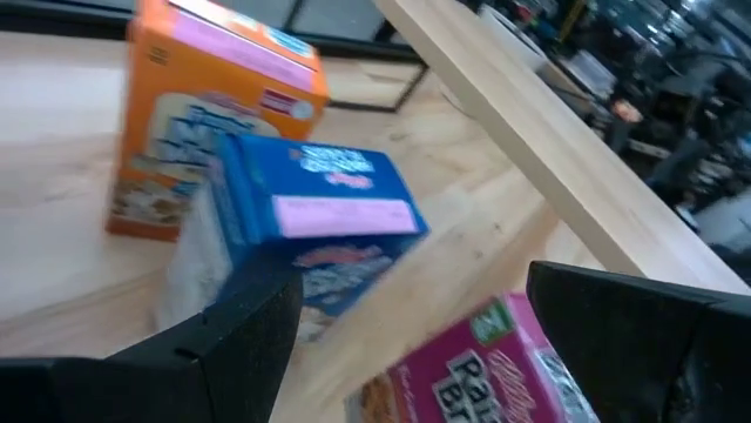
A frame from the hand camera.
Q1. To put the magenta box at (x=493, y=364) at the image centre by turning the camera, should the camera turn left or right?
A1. right

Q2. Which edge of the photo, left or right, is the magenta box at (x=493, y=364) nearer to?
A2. right

